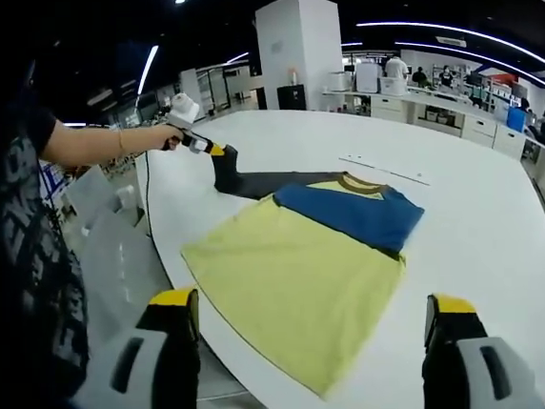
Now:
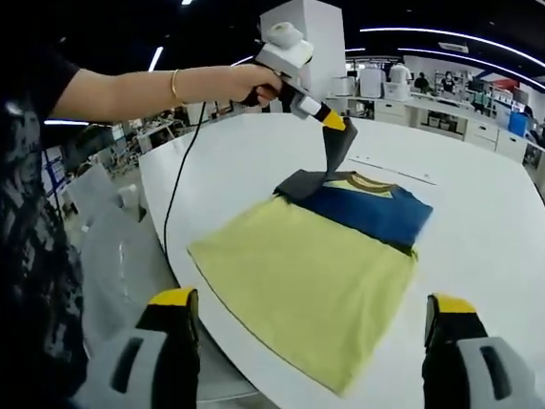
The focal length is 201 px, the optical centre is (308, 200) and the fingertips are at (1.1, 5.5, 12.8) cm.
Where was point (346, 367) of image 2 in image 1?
[328, 371]
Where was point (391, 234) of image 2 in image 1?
[379, 238]
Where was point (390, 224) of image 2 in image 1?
[379, 228]
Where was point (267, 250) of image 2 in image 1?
[256, 254]
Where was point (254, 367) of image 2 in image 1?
[243, 368]
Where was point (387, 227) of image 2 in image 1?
[376, 231]
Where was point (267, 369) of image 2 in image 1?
[255, 370]
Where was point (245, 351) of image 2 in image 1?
[234, 352]
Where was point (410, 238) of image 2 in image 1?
[398, 243]
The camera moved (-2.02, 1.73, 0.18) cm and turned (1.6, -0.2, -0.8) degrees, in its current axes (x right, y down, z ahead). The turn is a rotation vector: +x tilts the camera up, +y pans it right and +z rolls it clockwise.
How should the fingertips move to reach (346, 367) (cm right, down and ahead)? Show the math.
In image 1: (328, 371)
Lens distortion: too large to triangulate
Estimated depth: about 16.5 cm
Right of the camera: about 4.2 cm
Down from the camera: about 18.6 cm
From the fingertips = (right, down, depth) - fingertips = (4.2, 18.6, 16.5) - (1.1, 5.5, 12.8) = (3.1, 13.1, 3.7) cm
Would the fingertips close on that exact spot? no
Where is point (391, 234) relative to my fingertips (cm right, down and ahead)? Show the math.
In image 1: (379, 238)
Lens distortion: too large to triangulate
Estimated depth: about 32.9 cm
Right of the camera: about 14.4 cm
Down from the camera: about 5.8 cm
From the fingertips = (right, down, depth) - fingertips = (14.4, 5.8, 32.9) - (1.1, 5.5, 12.8) = (13.3, 0.3, 20.1) cm
Would the fingertips close on that exact spot? no
